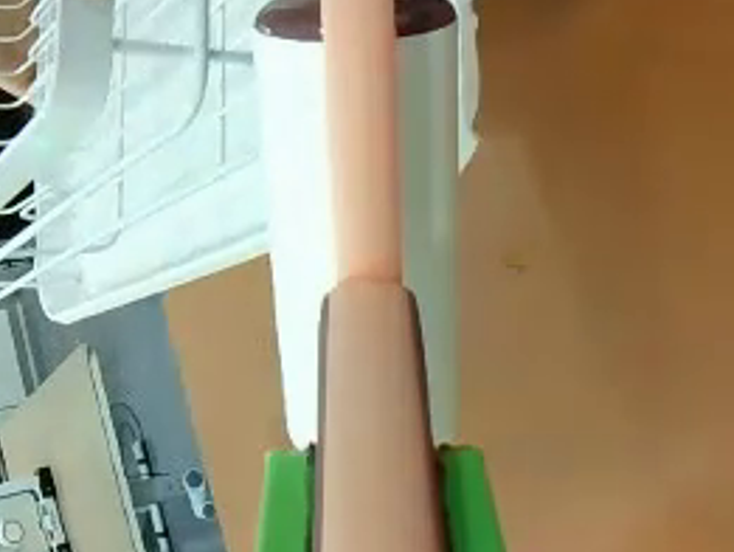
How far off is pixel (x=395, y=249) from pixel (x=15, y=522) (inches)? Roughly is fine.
Around 92 in, point to point.
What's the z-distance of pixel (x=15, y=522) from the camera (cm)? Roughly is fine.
Estimated at 228 cm.
